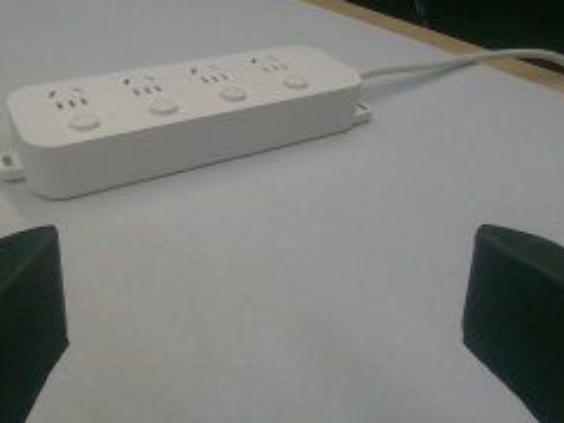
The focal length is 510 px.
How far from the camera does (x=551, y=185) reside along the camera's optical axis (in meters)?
0.315

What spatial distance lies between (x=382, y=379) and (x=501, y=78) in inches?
12.62

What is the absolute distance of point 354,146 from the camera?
1.051 ft

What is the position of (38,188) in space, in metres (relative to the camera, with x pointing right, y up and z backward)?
(-0.118, 0.012, -0.234)

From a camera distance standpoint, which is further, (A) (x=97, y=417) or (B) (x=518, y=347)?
(A) (x=97, y=417)

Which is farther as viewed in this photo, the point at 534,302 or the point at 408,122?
the point at 408,122

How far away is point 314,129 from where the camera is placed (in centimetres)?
31.1

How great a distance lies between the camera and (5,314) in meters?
0.068

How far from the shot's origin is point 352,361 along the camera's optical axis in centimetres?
19.6

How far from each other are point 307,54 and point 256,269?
0.174 metres

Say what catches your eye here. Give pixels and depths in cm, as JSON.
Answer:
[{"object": "table", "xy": [324, 279], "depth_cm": 22.8}]

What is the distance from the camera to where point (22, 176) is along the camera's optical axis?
24.5 centimetres

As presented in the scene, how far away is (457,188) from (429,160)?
0.028m

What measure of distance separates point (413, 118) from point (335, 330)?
199 mm

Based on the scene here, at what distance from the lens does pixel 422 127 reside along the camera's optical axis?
349 mm

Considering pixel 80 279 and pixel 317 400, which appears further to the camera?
pixel 80 279

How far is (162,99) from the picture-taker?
26.5 cm

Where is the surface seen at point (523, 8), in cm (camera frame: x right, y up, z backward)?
(76.9, 65.9, -177.3)
